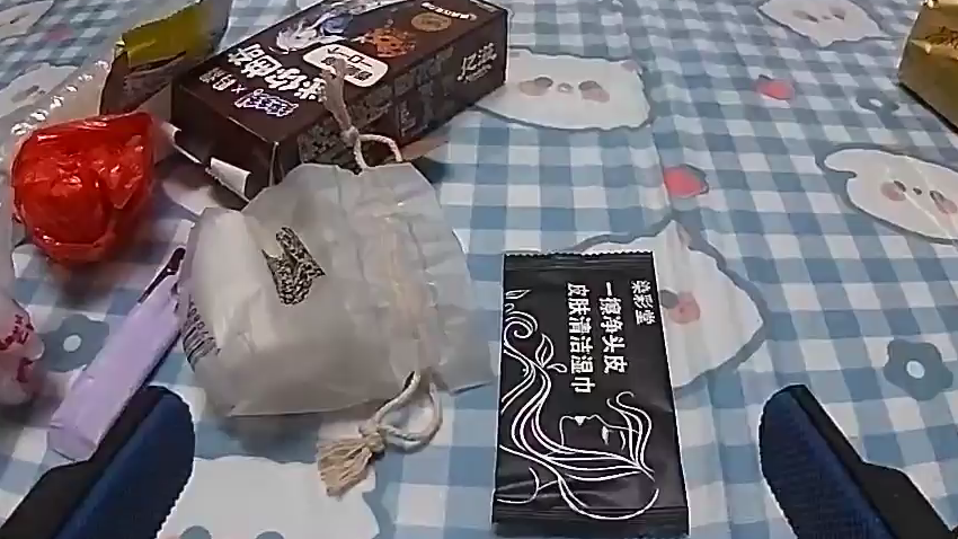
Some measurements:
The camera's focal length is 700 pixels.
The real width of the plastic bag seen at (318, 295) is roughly 10 centimetres.
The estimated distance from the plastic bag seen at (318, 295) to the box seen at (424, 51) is 15 centimetres.
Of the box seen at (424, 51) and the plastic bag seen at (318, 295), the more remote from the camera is the box.
